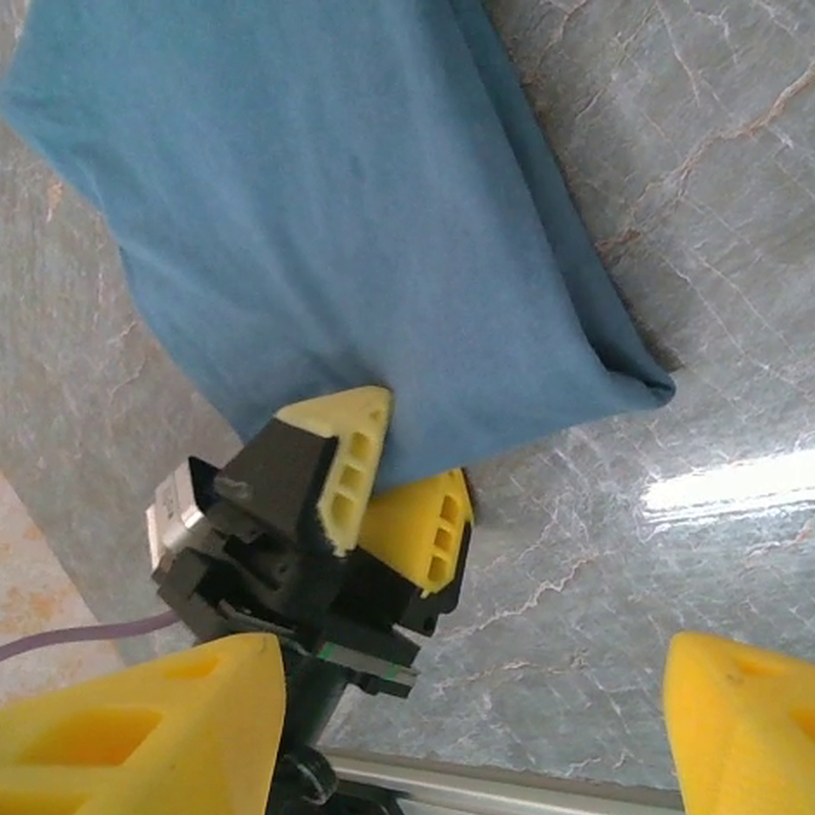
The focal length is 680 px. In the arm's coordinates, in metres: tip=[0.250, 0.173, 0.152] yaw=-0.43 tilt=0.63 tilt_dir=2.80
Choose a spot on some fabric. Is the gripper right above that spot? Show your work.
Fabric: at (322, 180)
Where the gripper would land: (760, 342)
Offset right in the image ≈ -0.138 m
Offset up in the image ≈ 0.033 m
Image right, in the arm's axes = (cos(yaw), sin(yaw)) = (cos(-0.43), sin(-0.43)) = (0.909, -0.417)
Image up, in the arm's axes = (-sin(yaw), cos(yaw)) = (0.417, 0.909)
Move = offset right × image right + offset up × image up = -0.138 × (0.909, -0.417) + 0.033 × (0.417, 0.909) = (-0.112, 0.088) m
Goal = tip + move = (0.250, 0.173) + (-0.112, 0.088) = (0.138, 0.261) m
Distance to move = √((-0.112)² + 0.088²) = 0.142 m
Lined up (within 0.02 m)? 0.142 ≥ 0.02, so no
